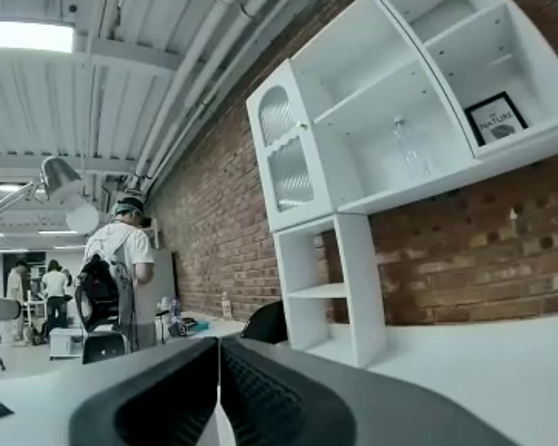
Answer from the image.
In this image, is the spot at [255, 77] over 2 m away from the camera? Nope
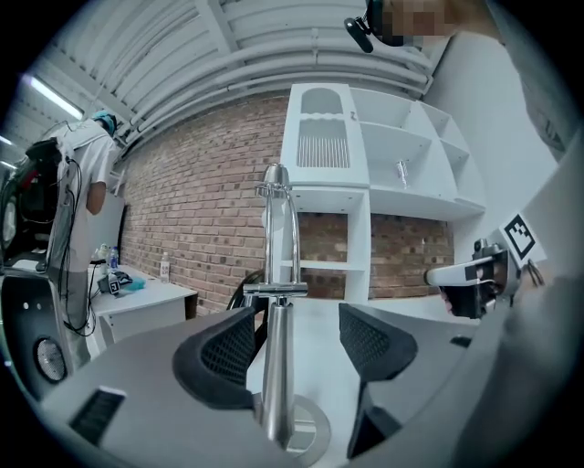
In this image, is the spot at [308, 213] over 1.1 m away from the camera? Nope
